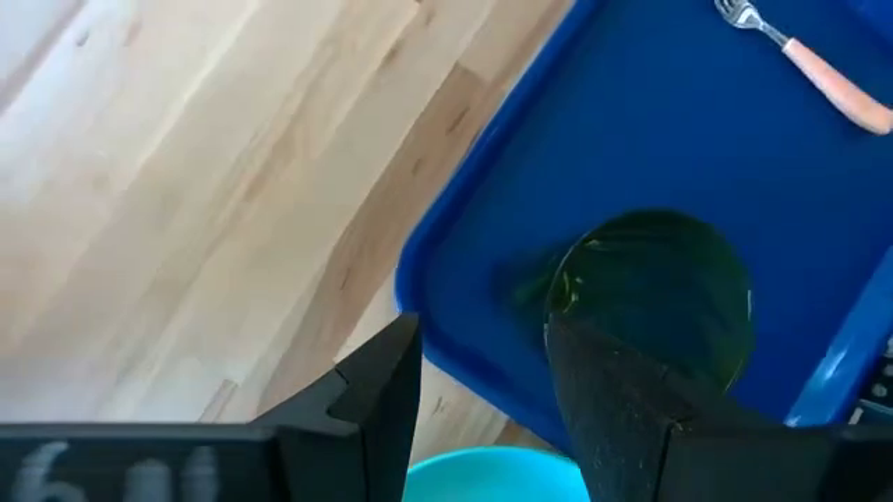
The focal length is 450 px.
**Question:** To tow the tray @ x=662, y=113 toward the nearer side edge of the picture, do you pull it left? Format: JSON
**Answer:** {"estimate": "no"}

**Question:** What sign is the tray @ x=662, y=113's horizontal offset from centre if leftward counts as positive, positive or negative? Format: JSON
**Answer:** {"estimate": "negative"}

